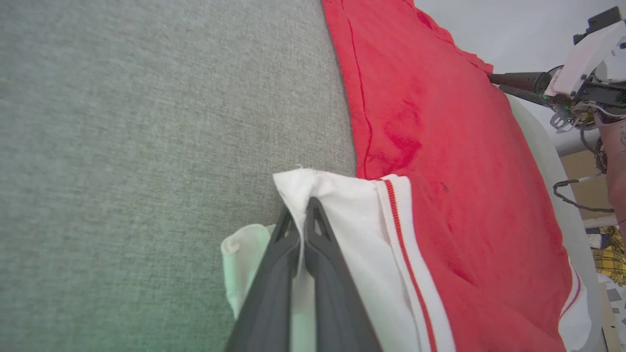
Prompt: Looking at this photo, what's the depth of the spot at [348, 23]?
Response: Roughly 173mm.

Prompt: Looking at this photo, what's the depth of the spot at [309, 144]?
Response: Close to 128mm.

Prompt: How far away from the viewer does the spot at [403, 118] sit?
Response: It's about 172mm away.

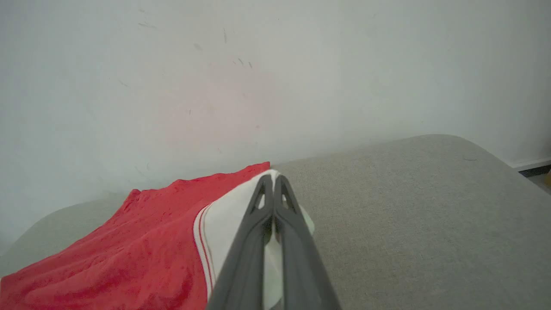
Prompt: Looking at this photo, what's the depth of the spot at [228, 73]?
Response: Roughly 479mm.

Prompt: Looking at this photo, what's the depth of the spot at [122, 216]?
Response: Close to 433mm.

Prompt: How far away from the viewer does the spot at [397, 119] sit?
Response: It's about 550mm away.

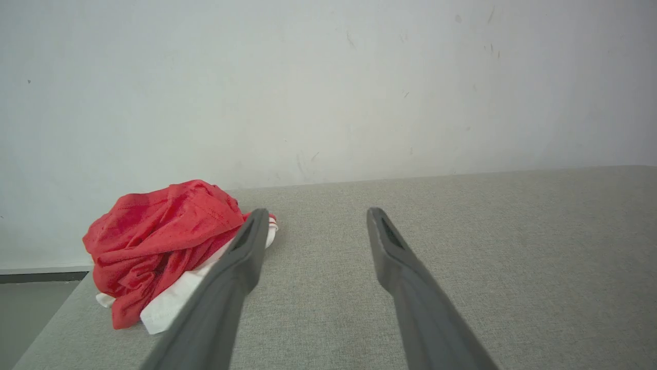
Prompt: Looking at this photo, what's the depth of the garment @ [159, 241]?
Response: Roughly 252mm.

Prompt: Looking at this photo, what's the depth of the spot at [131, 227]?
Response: Close to 286mm.

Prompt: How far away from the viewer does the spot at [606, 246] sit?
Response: It's about 281mm away.

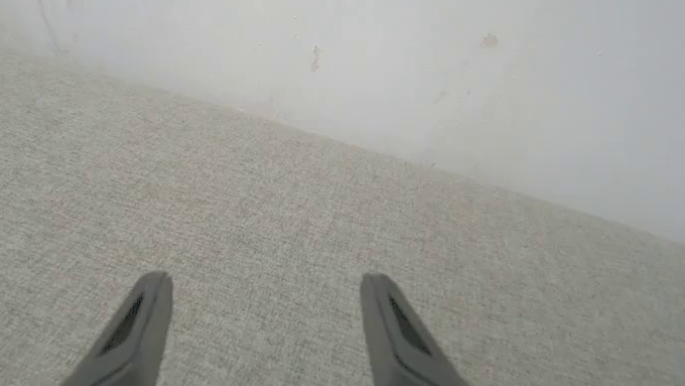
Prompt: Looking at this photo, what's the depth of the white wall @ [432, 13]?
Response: Roughly 383mm.

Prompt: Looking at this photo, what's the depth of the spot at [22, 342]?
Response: Close to 128mm.

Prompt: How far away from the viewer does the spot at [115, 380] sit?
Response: It's about 76mm away.

